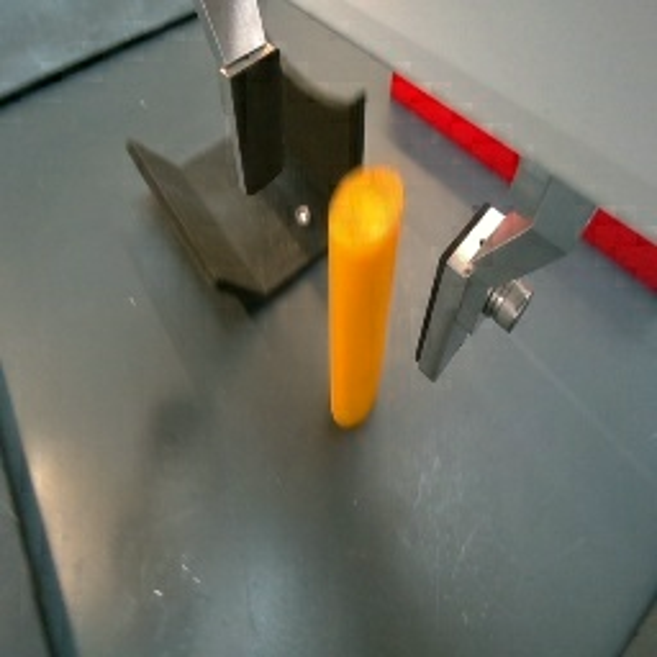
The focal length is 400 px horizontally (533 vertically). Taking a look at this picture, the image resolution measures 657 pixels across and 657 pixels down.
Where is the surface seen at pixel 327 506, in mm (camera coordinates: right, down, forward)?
(3, 65, 193)

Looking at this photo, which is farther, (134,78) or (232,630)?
(134,78)

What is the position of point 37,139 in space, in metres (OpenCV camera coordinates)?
(-0.238, -0.118, 0.332)

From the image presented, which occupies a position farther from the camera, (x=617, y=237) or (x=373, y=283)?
(x=617, y=237)

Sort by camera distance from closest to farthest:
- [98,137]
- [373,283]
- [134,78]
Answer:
[373,283], [98,137], [134,78]

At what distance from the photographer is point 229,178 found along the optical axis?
0.290m

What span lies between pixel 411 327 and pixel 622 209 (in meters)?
0.176

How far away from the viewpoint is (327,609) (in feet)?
0.569

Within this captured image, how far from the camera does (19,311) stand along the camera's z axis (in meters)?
0.252

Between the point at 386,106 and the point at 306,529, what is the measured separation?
0.263m

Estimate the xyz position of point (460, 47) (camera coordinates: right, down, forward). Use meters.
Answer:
(0.024, -0.036, 0.068)

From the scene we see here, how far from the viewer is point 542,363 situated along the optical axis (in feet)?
0.730

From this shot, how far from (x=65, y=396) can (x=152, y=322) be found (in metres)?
0.056

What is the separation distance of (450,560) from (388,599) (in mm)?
31

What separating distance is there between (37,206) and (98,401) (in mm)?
151

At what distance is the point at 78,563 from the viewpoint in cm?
18.5

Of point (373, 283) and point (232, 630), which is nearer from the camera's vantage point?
point (373, 283)

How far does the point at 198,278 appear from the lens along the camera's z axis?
25.9cm

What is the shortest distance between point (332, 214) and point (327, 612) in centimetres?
12.7

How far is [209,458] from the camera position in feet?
0.675

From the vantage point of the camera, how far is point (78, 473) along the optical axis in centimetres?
20.4

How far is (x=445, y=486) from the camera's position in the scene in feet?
0.640

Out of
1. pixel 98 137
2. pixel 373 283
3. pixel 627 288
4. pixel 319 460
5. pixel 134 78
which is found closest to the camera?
pixel 373 283
